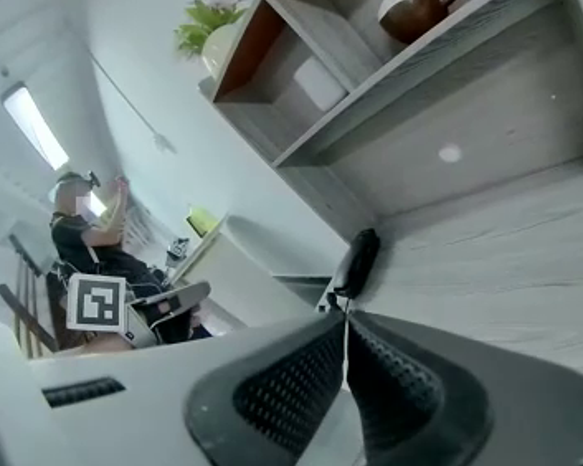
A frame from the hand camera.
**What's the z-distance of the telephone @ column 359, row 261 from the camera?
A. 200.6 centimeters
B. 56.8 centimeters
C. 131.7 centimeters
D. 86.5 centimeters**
B.

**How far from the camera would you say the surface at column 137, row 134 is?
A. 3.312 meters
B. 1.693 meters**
B.

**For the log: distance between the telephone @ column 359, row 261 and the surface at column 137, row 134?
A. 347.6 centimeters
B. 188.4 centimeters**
B.

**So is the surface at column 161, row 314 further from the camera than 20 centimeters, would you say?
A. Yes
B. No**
A.

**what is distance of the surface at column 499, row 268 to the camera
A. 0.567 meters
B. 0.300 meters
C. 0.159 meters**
B.

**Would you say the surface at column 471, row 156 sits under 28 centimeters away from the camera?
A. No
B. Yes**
A.

